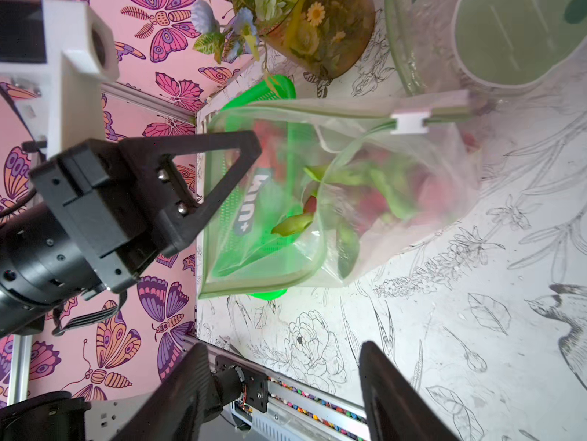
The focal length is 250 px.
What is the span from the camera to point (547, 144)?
0.927 ft

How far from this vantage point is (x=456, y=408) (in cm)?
32.6

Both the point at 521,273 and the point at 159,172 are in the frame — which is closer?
the point at 159,172

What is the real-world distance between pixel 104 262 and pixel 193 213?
0.050 m

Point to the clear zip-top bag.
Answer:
(272, 244)

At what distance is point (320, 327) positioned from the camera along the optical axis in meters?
0.468

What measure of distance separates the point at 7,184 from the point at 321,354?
81.0 centimetres

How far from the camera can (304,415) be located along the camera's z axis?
1.585ft

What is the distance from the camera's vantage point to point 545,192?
0.282m

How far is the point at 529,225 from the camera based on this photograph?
0.289 meters

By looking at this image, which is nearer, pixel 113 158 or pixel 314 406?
pixel 113 158

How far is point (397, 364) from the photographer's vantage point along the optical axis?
376mm

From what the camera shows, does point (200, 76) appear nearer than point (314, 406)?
No

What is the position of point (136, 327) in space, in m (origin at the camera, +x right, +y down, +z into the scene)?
(-0.477, 0.301, 0.731)

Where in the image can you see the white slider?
[409, 122]

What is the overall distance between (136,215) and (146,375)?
83.4cm

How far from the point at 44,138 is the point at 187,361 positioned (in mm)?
160

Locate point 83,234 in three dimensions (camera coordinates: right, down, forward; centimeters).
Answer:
(-9.8, 0.6, 11.1)

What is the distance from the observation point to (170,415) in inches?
2.59
